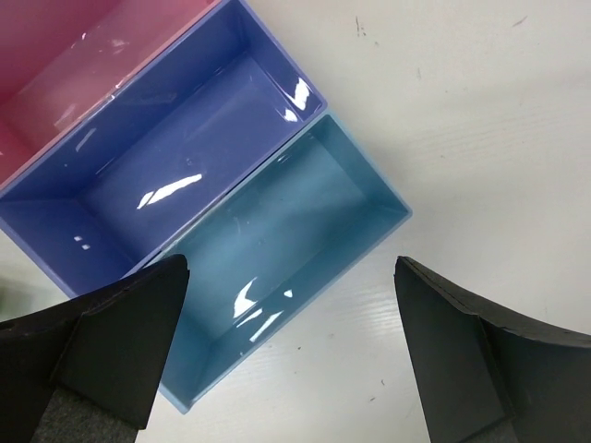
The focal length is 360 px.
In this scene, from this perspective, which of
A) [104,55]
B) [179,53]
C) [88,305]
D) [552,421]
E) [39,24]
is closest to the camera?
[552,421]

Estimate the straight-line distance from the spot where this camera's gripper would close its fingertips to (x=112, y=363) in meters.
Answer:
0.074

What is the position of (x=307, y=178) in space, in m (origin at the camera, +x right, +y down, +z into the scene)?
(0.002, -0.029, 0.260)

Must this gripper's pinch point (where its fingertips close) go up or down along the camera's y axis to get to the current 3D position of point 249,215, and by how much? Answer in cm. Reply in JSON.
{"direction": "up", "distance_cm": 2.2}

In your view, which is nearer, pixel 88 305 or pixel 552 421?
pixel 552 421

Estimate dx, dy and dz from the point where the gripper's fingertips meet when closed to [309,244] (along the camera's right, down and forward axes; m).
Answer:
(0.010, -0.001, 0.115)

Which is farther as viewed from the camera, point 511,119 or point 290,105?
point 511,119

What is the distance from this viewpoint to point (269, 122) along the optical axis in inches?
9.96

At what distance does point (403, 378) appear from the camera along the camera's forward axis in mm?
283

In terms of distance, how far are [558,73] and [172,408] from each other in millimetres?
386

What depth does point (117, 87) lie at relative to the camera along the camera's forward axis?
0.590 feet

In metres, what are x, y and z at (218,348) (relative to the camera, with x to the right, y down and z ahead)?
(-0.058, 0.087, 0.243)

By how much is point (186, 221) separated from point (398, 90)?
17.9 cm

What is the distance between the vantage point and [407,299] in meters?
0.132

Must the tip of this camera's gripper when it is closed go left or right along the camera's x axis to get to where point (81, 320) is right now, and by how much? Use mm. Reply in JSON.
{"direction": "left", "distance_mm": 45}

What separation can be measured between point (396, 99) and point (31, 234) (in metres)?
0.242

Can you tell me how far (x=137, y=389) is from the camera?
0.107 metres

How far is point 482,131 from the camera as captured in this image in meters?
0.271

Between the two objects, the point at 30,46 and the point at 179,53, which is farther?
the point at 30,46

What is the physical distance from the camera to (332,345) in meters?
0.275

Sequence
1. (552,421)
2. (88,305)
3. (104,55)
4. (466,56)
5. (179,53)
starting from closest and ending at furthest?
1. (552,421)
2. (88,305)
3. (179,53)
4. (104,55)
5. (466,56)

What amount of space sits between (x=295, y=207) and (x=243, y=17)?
0.124 metres

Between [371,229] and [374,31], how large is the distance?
0.144 m

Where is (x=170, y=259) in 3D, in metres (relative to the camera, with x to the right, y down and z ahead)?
(-0.050, 0.015, 0.135)

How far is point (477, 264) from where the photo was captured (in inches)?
11.01

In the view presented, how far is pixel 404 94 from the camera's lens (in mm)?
264

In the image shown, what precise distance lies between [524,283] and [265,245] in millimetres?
207
